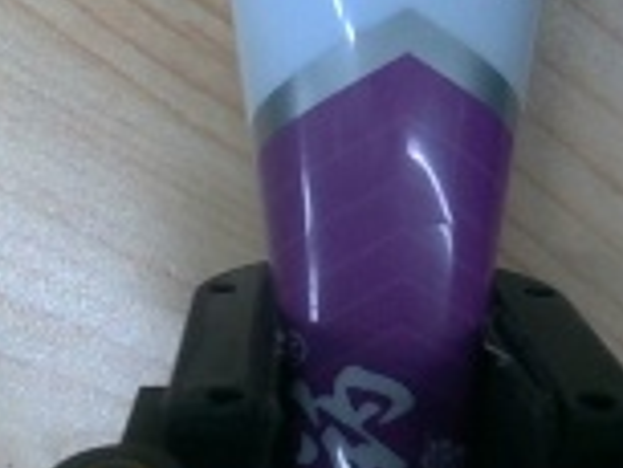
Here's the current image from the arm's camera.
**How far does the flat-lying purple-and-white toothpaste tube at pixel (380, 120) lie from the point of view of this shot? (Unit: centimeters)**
7.9

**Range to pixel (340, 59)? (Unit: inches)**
3.1

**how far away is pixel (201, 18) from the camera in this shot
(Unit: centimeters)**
11.2

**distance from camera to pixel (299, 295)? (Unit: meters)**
0.083

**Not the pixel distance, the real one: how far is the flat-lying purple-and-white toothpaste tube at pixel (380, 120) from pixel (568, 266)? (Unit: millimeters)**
49

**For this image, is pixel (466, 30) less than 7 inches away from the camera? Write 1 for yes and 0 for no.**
1

